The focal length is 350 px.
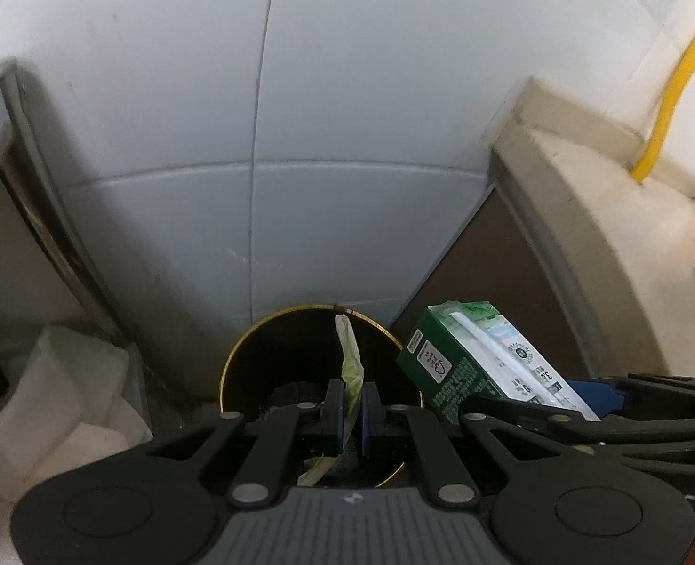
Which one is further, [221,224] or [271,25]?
[221,224]

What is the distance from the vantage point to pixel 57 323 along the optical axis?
290 millimetres

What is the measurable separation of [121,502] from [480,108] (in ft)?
0.998

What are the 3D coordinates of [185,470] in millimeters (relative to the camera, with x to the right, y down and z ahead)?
(-34, 38, 60)

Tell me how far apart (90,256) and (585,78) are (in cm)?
46.9

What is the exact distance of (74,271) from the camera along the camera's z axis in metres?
0.231

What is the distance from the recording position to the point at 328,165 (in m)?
0.269

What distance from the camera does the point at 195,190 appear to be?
25.2cm

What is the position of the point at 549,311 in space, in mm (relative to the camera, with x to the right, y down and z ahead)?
(174, 22, 266)

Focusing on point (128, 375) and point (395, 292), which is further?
point (395, 292)

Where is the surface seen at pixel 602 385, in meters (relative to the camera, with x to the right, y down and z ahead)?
(0.116, 0.045, 0.123)

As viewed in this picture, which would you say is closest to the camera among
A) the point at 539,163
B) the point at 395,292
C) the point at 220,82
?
the point at 220,82

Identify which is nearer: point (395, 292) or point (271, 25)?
point (271, 25)

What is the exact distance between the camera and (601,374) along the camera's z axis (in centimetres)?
20.1

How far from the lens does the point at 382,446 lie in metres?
0.095

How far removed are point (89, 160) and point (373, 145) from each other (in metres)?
0.217

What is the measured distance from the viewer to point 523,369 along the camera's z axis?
0.461 ft

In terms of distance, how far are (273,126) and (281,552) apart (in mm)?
240

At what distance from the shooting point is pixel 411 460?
3.14 inches

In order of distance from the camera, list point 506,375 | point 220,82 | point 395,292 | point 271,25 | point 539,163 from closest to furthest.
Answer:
point 506,375, point 271,25, point 220,82, point 539,163, point 395,292

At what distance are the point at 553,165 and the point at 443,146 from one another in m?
0.093

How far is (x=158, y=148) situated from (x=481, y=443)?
0.252 metres

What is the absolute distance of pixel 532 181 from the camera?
0.815ft
